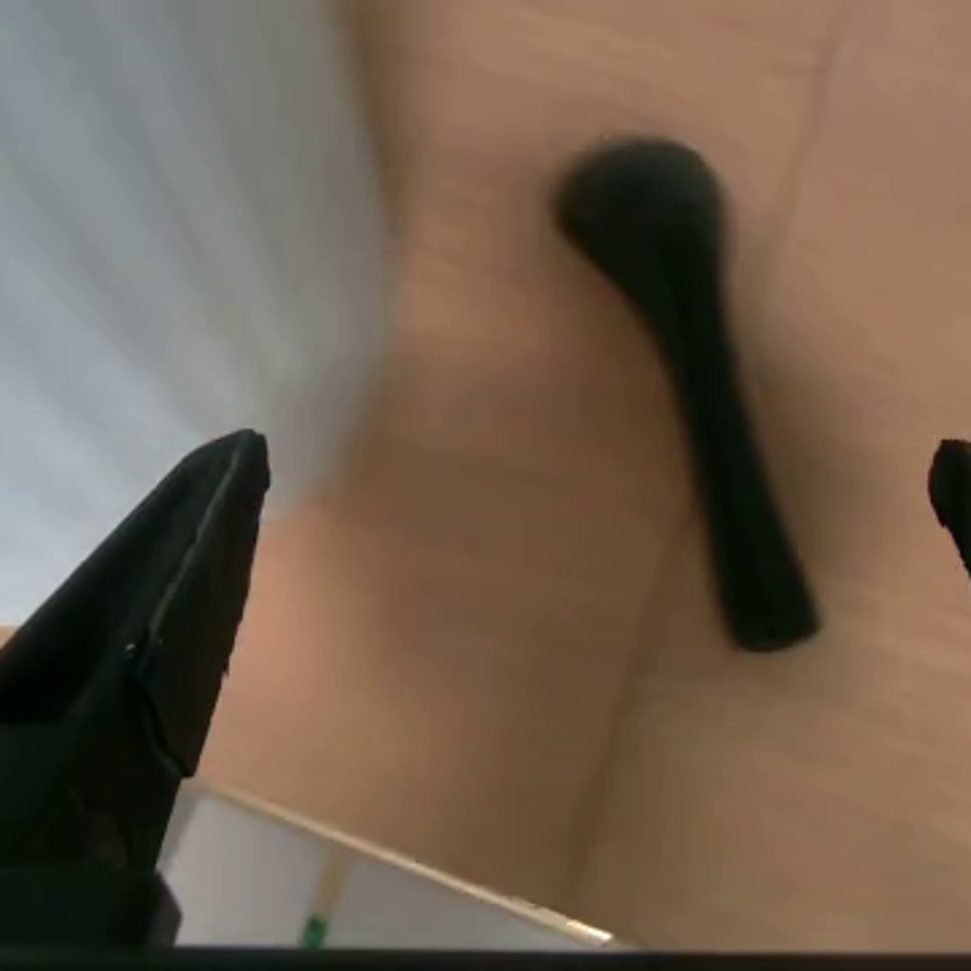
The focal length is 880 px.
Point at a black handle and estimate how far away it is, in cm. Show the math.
Location: (637, 198)
Opposite edges: (614, 145), (816, 628)
Span in pixels = √((816 - 614)² + (628 - 145)²) = 524 px
Real span ≈ 14.7 cm
Depth = focal length × real span / span in pixels = 880 × 14.7 / 524 = 24.7 cm
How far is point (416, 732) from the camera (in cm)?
20.7
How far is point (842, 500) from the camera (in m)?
0.237
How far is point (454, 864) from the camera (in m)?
0.199
